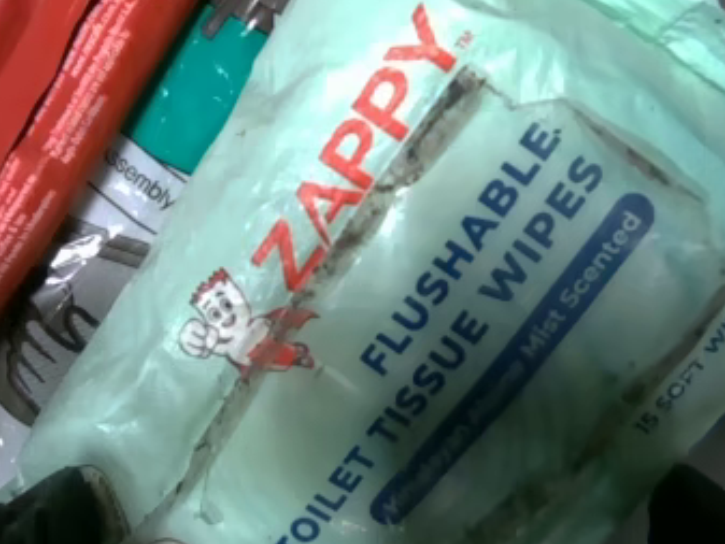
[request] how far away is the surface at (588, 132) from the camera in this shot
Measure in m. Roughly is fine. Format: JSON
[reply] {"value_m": 0.07}
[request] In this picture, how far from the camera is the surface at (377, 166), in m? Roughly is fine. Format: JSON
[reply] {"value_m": 0.08}
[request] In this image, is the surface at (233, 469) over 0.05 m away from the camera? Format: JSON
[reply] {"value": true}
